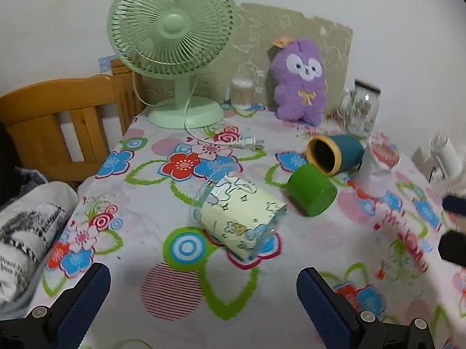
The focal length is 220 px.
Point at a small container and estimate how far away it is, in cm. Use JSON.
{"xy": [242, 93], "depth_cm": 50.5}
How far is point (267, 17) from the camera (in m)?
0.400
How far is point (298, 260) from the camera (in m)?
0.218
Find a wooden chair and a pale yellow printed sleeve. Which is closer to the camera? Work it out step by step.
Wooden chair: pixel (42, 140), depth ≈ 60.9 cm
Pale yellow printed sleeve: pixel (238, 216), depth ≈ 19.1 cm
Depths: 19.1 < 60.9
Closer to the camera: pale yellow printed sleeve
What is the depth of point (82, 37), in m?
0.425
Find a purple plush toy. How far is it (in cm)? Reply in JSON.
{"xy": [300, 82], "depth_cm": 42.7}
